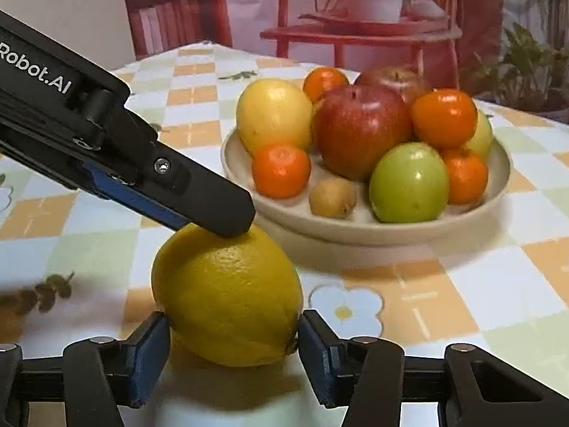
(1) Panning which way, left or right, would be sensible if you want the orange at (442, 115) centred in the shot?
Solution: Right
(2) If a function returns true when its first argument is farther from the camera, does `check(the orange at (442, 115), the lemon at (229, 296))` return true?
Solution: Yes
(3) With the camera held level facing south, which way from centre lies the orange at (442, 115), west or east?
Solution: West
